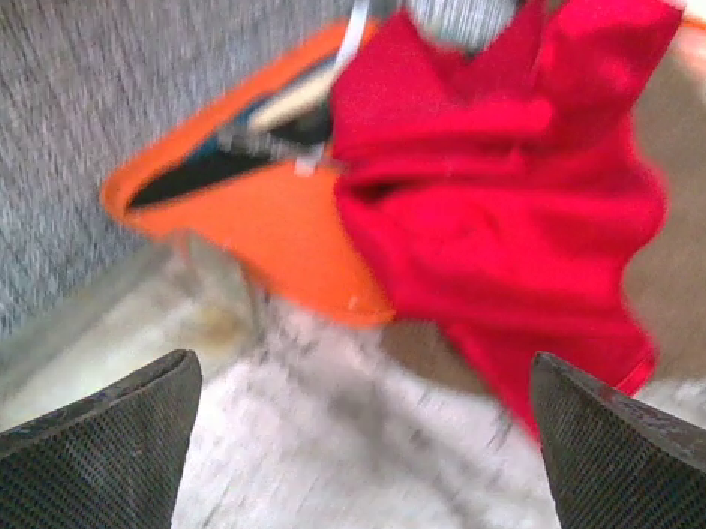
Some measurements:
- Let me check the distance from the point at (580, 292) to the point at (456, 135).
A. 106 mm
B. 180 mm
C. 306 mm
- A
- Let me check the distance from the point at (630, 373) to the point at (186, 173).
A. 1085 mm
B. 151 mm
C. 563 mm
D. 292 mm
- D
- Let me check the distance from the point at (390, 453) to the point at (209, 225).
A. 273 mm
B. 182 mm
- B
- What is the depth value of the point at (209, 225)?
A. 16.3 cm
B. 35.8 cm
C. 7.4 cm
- B
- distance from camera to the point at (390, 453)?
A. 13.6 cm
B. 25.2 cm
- B
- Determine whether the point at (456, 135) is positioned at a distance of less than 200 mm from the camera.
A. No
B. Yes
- A
